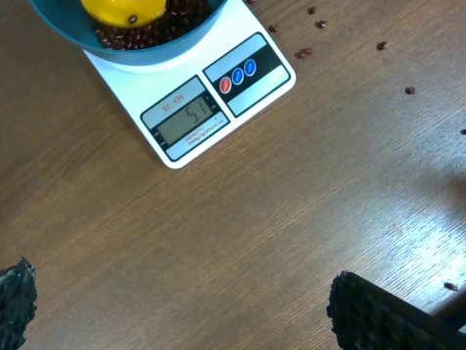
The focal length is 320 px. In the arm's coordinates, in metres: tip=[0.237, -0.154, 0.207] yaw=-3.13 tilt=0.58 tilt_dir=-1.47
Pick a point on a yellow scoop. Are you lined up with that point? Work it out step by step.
Yellow scoop: at (114, 10)
Spot straight below the gripper: (198, 235)
Offset right in the picture: about -0.077 m
Offset up in the picture: about 0.199 m
Picture right, in the arm's axes = (cos(yaw), sin(yaw)) = (cos(-3.13), sin(-3.13)) = (-1.000, -0.012)
Picture up, in the arm's axes = (-sin(yaw), cos(yaw)) = (0.012, -1.000)
Move = offset right * picture right + offset up * picture up = -0.077 * (-1.000, -0.012) + 0.199 * (0.012, -1.000) = (0.079, -0.198) m
New position = tip + move = (0.237, -0.154) + (0.079, -0.198) = (0.316, -0.352) m
Distance to move = sqrt(0.079^2 + (-0.198)^2) = 0.213 m
Lined up (within 0.02 m)? 0.213 >= 0.02, so no
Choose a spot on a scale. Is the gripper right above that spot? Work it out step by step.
Scale: at (191, 95)
Spot straight below the gripper: (198, 235)
Offset right in the picture: about -0.008 m
Offset up in the picture: about 0.131 m
Picture right, in the arm's axes = (cos(yaw), sin(yaw)) = (cos(-3.13), sin(-3.13)) = (-1.000, -0.012)
Picture up, in the arm's axes = (-sin(yaw), cos(yaw)) = (0.012, -1.000)
Move = offset right * picture right + offset up * picture up = -0.008 * (-1.000, -0.012) + 0.131 * (0.012, -1.000) = (0.010, -0.131) m
New position = tip + move = (0.237, -0.154) + (0.010, -0.131) = (0.247, -0.285) m
Distance to move = sqrt(0.010^2 + (-0.131)^2) = 0.131 m
Lined up (within 0.02 m)? 0.131 >= 0.02, so no
